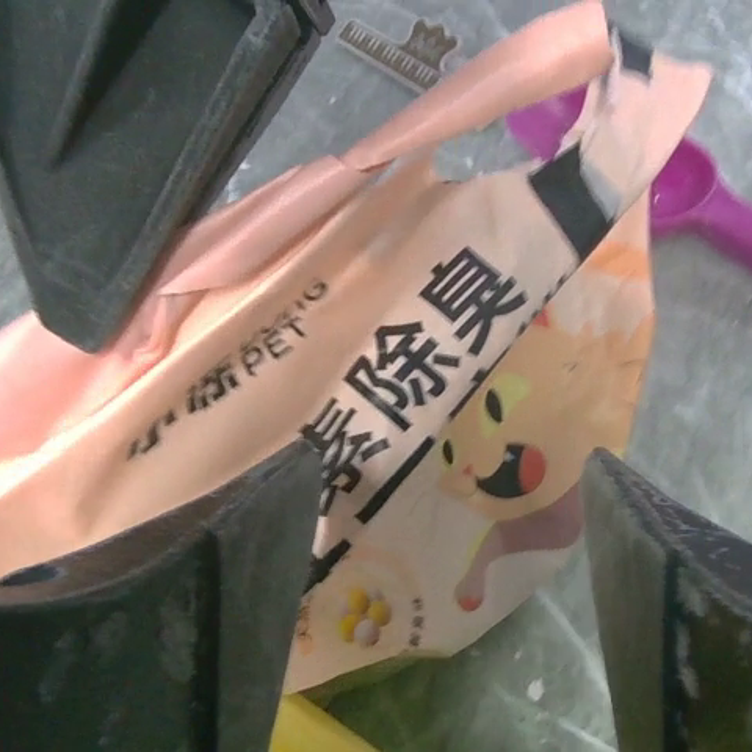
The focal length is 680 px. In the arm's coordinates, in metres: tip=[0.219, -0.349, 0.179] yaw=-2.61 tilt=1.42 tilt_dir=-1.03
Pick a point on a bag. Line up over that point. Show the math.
Bag: pixel (343, 304)
Spot straight below the gripper: (501, 616)
Error right in the picture: about -0.024 m
Error up in the picture: about 0.035 m
Picture right, in the arm's axes = (cos(yaw), sin(yaw)) = (cos(-2.61), sin(-2.61)) = (-0.862, -0.507)
Picture up, in the arm's axes = (-sin(yaw), cos(yaw)) = (0.507, -0.862)
Move = error right * picture right + error up * picture up = -0.024 * (-0.862, -0.507) + 0.035 * (0.507, -0.862) = (0.038, -0.018) m
New position = tip + move = (0.219, -0.349) + (0.038, -0.018) = (0.257, -0.367) m
Length of the move = sqrt(0.038^2 + (-0.018)^2) = 0.042 m
Already lined up (within 0.02 m)? 0.042 >= 0.02, so no
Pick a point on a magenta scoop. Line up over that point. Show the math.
Magenta scoop: pixel (693, 204)
Spot straight below the gripper: (501, 616)
Error right in the picture: about 0.102 m
Error up in the picture: about 0.187 m
Picture right, in the arm's axes = (cos(yaw), sin(yaw)) = (cos(-2.61), sin(-2.61)) = (-0.862, -0.507)
Picture up, in the arm's axes = (-sin(yaw), cos(yaw)) = (0.507, -0.862)
Move = error right * picture right + error up * picture up = 0.102 * (-0.862, -0.507) + 0.187 * (0.507, -0.862) = (0.007, -0.213) m
New position = tip + move = (0.219, -0.349) + (0.007, -0.213) = (0.226, -0.562) m
Length of the move = sqrt(0.007^2 + (-0.213)^2) = 0.213 m
Already lined up (within 0.02 m)? 0.213 >= 0.02, so no
